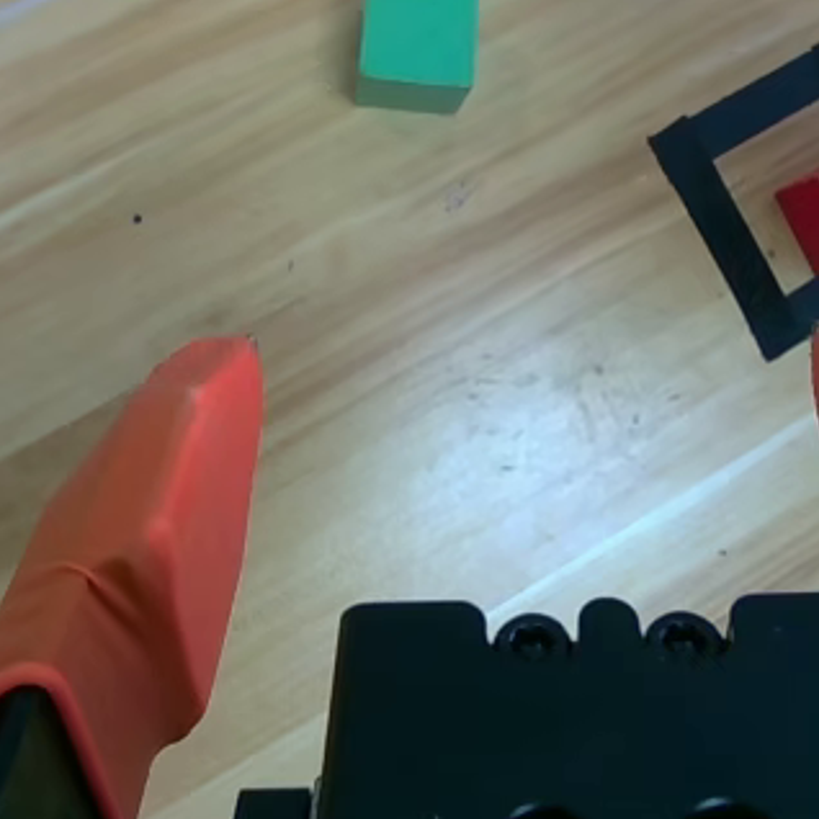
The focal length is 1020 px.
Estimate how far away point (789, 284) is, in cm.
41.5
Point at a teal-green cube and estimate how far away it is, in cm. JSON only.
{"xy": [418, 45], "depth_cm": 35.4}
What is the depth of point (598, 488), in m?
0.398
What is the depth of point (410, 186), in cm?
39.2
